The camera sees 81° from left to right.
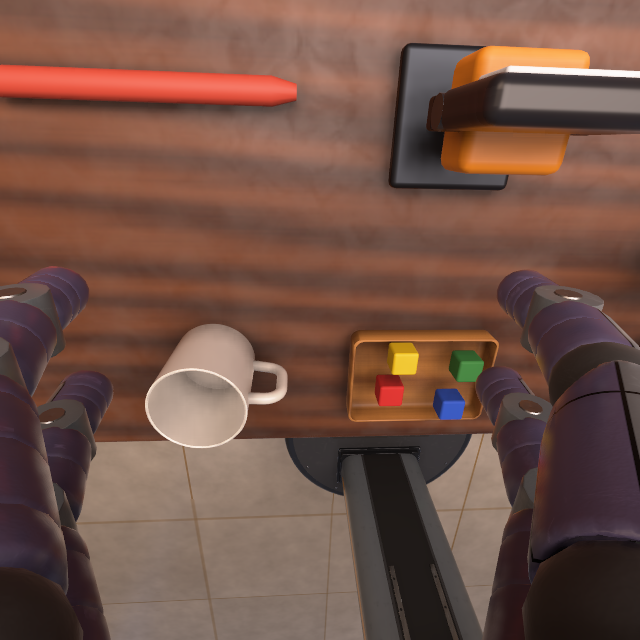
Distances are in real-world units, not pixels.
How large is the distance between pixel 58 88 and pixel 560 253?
481 mm

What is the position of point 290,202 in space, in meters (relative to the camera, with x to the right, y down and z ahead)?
(-0.028, -0.112, 0.355)

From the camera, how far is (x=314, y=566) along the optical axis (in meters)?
1.825

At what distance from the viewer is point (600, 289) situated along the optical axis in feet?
1.360

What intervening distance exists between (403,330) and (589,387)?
1.136 feet

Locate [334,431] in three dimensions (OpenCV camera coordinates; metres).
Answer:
(0.019, 0.143, 0.480)

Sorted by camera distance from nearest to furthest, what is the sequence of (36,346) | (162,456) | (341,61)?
(36,346)
(341,61)
(162,456)

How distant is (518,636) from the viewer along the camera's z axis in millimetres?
72

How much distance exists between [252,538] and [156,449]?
0.649 metres

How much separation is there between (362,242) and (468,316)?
0.151 m

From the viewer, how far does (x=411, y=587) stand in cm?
80.7

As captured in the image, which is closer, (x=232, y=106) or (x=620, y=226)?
(x=232, y=106)

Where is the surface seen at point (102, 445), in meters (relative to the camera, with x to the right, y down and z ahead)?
(-0.832, 0.480, 1.427)

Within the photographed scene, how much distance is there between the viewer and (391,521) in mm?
947

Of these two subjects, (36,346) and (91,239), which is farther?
(91,239)

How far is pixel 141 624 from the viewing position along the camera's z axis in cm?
194.9

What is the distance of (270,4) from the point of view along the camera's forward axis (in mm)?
291

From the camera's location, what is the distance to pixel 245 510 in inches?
64.07

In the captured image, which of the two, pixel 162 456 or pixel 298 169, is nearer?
pixel 298 169

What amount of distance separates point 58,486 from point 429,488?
1.774 metres

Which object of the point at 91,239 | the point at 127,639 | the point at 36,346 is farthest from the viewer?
the point at 127,639

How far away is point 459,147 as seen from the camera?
0.792 ft

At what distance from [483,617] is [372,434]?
7.881 ft
